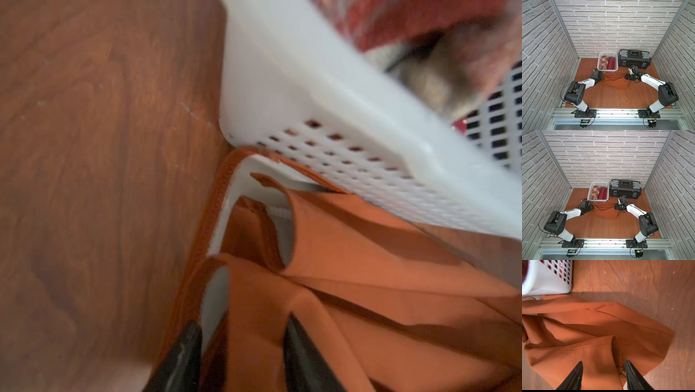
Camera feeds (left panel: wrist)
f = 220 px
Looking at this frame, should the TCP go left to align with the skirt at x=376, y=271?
nope
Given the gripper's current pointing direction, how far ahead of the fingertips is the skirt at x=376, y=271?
1.3 inches
